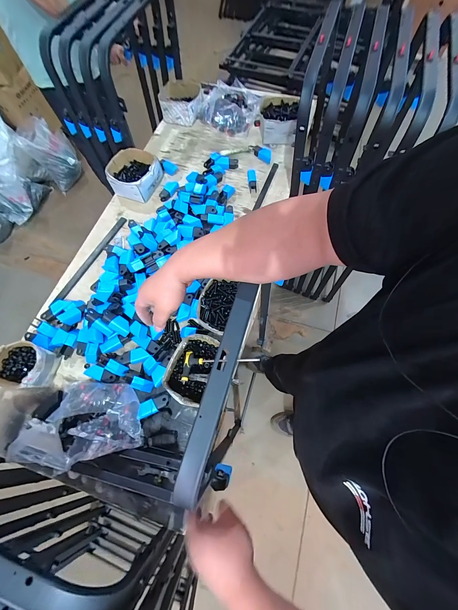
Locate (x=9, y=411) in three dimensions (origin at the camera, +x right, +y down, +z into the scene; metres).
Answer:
(-0.570, 0.277, 0.620)

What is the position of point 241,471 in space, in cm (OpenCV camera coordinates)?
(6.2, 83.5, 119.7)

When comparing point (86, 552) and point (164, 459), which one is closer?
point (164, 459)

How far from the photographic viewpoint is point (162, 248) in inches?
28.87

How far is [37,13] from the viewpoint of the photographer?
102.5 centimetres

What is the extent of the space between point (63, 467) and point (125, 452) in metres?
0.128

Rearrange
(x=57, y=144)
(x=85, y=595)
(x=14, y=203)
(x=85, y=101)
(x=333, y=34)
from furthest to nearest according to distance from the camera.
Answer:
1. (x=57, y=144)
2. (x=14, y=203)
3. (x=85, y=101)
4. (x=333, y=34)
5. (x=85, y=595)

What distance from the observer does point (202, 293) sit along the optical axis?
25.15 inches

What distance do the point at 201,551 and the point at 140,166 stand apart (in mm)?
1114

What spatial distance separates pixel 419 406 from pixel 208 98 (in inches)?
57.55

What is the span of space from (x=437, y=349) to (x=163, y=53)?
1.761 meters

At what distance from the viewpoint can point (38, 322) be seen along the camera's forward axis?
2.282ft

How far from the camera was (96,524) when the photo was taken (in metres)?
1.095

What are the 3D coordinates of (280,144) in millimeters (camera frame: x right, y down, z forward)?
(203, -632, 941)

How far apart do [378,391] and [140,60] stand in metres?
1.763

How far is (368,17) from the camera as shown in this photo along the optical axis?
500mm

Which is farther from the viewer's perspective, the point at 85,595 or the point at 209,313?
the point at 209,313

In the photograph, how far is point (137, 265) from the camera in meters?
0.675

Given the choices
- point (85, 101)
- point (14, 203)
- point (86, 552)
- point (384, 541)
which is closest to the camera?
point (384, 541)

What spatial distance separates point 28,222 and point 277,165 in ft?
7.019

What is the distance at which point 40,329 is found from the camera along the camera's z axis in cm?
66.7

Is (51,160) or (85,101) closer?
(85,101)

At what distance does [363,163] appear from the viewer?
2.214 feet
